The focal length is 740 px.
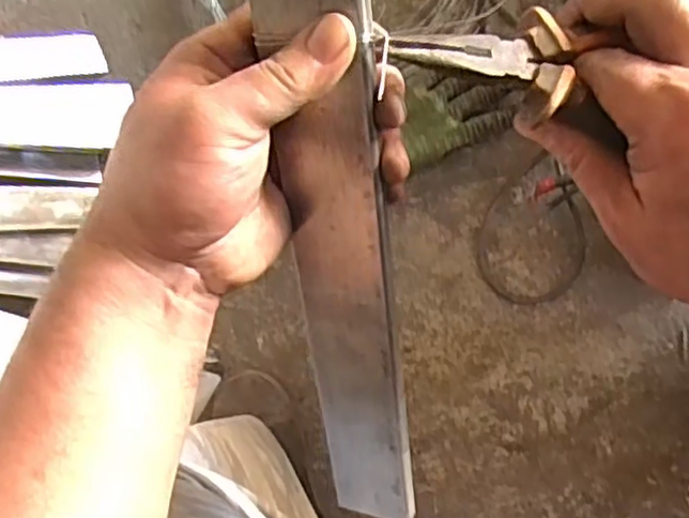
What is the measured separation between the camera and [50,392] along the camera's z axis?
29.3cm

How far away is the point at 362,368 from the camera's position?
391 mm

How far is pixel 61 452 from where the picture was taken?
291 mm

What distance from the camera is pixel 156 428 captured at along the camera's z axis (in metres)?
0.319

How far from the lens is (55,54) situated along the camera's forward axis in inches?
35.03

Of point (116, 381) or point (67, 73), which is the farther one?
point (67, 73)

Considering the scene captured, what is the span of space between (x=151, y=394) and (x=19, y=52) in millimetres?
693

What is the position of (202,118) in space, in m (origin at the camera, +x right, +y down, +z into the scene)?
(-0.053, -0.053, 0.279)

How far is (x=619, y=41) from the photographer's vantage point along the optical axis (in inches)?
12.05

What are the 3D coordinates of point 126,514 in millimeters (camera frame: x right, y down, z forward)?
(-91, 107, 310)

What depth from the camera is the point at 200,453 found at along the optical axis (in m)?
0.632

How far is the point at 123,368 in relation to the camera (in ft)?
0.999

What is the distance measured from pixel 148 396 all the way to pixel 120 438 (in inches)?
0.79

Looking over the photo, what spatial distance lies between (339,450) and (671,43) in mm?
290

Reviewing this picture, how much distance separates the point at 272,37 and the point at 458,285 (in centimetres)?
56.3

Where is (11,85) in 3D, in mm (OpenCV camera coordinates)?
(-378, -197, 848)

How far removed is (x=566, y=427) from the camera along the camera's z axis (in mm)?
799

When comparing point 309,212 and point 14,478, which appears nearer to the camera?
point 14,478

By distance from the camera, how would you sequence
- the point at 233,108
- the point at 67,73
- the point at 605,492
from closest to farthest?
the point at 233,108 < the point at 605,492 < the point at 67,73

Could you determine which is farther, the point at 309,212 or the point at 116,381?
the point at 309,212

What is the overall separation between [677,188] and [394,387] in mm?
181

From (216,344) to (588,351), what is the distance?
16.65 inches

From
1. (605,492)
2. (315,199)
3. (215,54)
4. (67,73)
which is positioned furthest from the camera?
(67,73)
